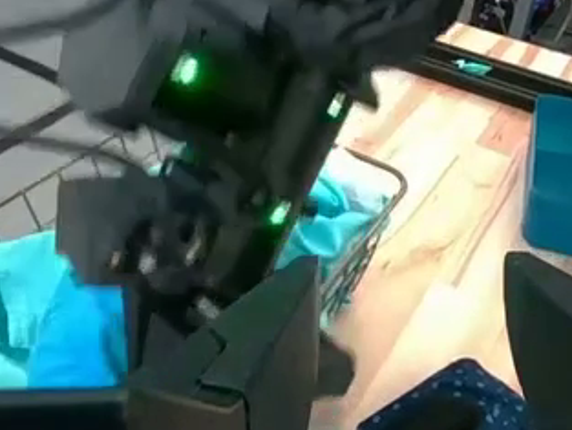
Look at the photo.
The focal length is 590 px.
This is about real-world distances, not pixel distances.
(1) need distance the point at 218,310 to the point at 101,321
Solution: roughly 0.089 m
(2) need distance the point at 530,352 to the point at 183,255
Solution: roughly 0.192 m
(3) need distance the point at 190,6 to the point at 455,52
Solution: roughly 0.650 m
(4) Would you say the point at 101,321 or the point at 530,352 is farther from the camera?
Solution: The point at 101,321 is further.
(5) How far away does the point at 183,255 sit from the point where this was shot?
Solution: 0.263 m from the camera.
